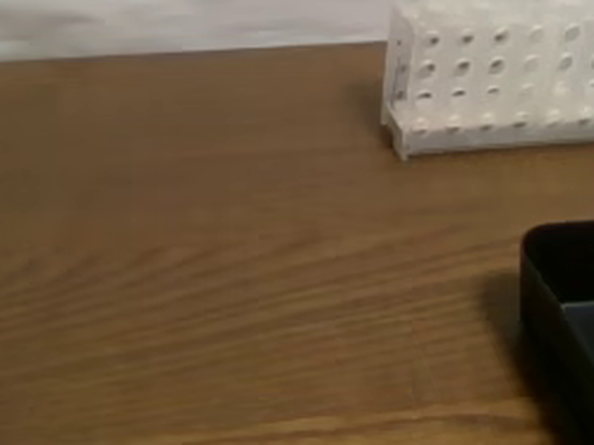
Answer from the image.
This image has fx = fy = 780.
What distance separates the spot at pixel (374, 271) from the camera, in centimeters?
40.1 cm.
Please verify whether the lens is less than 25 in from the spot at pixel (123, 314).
Yes.
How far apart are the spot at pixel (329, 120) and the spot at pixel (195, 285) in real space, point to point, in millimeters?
191 mm.
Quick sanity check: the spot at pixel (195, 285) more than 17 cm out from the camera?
Yes.
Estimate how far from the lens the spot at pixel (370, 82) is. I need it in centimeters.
58.5 cm.
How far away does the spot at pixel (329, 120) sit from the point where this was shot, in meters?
0.532 m.
